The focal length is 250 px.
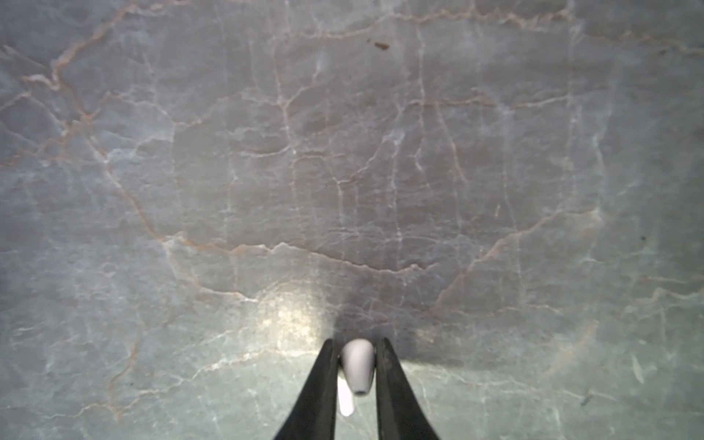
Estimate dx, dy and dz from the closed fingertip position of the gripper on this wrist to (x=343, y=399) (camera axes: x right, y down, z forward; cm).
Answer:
(-0.4, 2.2, 0.7)

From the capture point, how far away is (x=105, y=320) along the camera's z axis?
0.107 m

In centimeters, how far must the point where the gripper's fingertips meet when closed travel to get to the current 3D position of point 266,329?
3.6

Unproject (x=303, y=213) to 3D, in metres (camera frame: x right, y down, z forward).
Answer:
(-0.019, 0.001, 0.090)

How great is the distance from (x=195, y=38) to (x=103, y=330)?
121mm

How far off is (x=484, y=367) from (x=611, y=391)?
1.87 inches

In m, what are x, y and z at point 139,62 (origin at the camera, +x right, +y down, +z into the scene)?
(-0.074, -0.048, 0.085)

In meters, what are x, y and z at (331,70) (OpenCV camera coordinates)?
(-0.008, -0.042, 0.080)

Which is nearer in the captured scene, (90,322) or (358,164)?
(358,164)

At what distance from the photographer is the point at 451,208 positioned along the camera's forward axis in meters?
0.085

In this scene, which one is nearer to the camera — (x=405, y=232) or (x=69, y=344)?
(x=405, y=232)

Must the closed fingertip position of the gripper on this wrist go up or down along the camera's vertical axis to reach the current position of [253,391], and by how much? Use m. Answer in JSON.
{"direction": "down", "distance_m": 0.023}

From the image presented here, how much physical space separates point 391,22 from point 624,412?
157 mm

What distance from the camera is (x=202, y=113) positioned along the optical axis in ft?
0.282

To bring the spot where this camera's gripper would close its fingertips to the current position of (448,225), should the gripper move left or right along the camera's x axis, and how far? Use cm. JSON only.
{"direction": "right", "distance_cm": 3.3}

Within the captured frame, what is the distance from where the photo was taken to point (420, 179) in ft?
0.275

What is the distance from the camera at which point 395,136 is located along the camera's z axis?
8.2cm

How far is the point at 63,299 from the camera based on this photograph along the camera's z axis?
107 millimetres

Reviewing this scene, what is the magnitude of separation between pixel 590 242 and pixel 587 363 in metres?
0.044

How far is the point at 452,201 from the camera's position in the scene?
0.277 ft

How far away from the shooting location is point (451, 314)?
0.092 meters

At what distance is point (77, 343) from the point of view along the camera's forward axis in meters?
0.111

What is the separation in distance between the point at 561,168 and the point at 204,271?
0.133 metres

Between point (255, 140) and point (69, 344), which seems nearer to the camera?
point (255, 140)

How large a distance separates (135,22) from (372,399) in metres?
0.156
